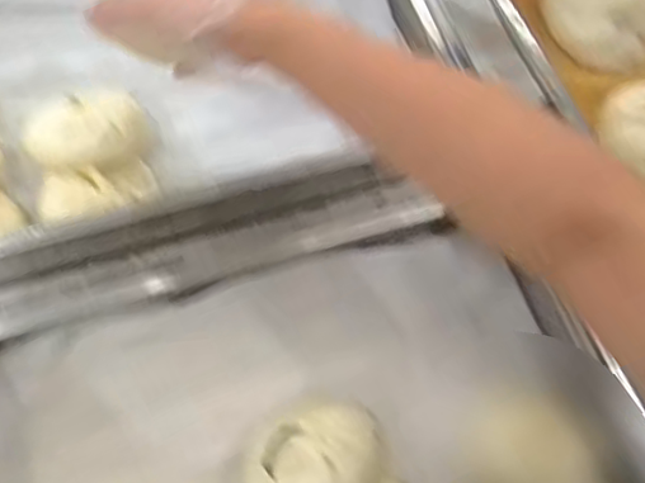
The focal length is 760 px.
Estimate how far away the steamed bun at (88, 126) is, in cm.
58.5
